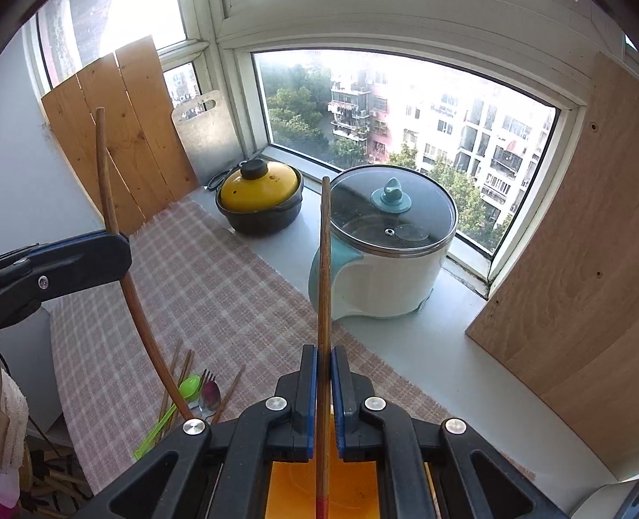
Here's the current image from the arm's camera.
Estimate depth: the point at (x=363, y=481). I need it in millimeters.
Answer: About 224 millimeters from the camera.
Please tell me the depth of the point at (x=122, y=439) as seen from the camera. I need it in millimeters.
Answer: The depth is 251 millimeters.
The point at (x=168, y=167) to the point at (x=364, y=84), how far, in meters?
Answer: 0.485 meters or so.
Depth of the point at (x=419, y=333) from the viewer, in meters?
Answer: 0.350 meters or so.
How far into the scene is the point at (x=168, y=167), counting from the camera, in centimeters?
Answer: It's roughly 54.9 centimeters from the lens.
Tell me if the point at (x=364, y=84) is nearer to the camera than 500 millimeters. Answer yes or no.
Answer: Yes.
